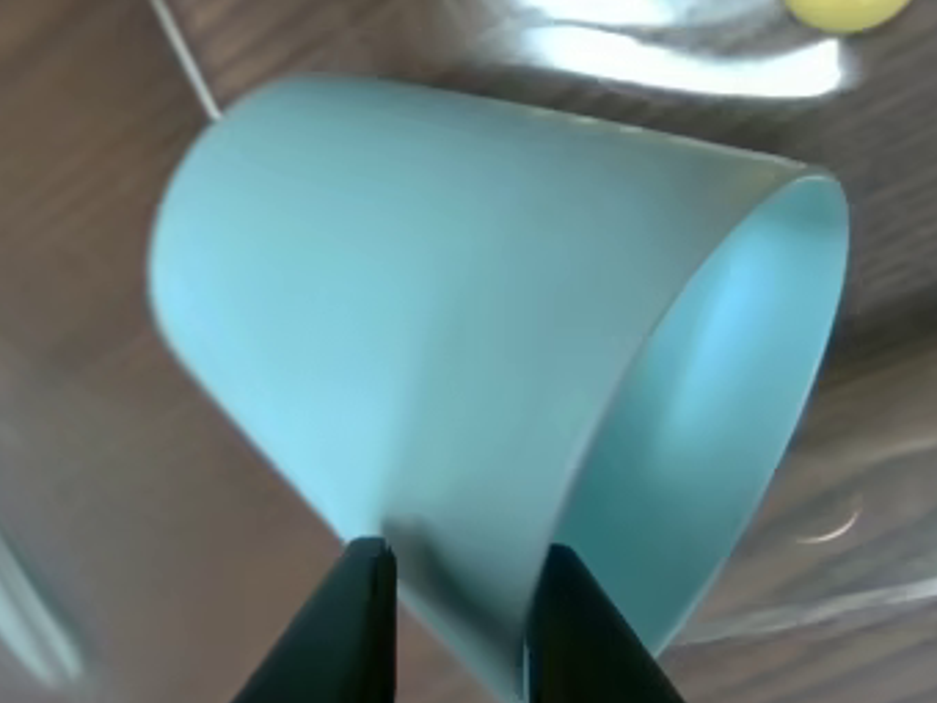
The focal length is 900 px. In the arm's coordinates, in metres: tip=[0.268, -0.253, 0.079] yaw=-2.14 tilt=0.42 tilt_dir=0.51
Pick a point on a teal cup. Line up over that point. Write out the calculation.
Teal cup: pixel (500, 296)
Spot straight below the gripper: (460, 578)
Offset right in the image ≈ 0.001 m
Offset up in the image ≈ 0.029 m
Image right, in the arm's axes = (cos(yaw), sin(yaw)) = (cos(-2.14), sin(-2.14)) = (-0.539, -0.842)
Image up, in the arm's axes = (-sin(yaw), cos(yaw)) = (0.842, -0.539)
Move = offset right × image right + offset up × image up = 0.001 × (-0.539, -0.842) + 0.029 × (0.842, -0.539) = (0.024, -0.016) m
Target = tip + move = (0.268, -0.253) + (0.024, -0.016) = (0.292, -0.269) m
Distance to move = √(0.024² + (-0.016)²) = 0.029 m
Already lined up (within 0.02 m)? 0.029 ≥ 0.02, so no
